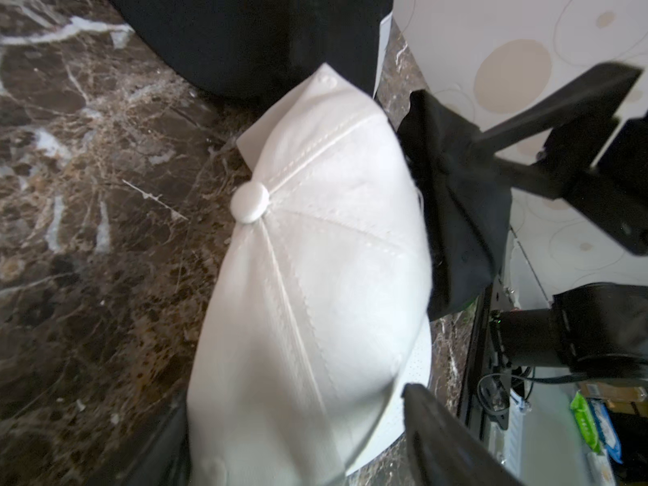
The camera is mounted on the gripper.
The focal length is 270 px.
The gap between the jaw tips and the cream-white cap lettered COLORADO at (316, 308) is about 0.035 meters.
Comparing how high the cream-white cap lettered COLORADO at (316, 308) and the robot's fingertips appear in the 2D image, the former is higher.
